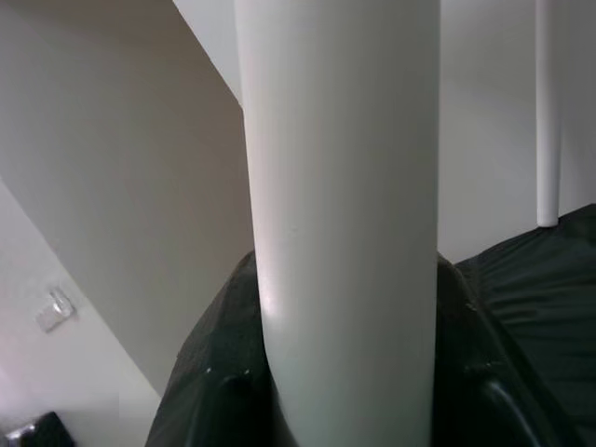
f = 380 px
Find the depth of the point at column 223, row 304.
68 mm
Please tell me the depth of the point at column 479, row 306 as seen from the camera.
66 mm
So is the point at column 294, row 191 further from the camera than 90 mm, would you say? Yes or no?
no
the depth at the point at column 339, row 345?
56 mm
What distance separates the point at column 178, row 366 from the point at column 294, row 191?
33 mm
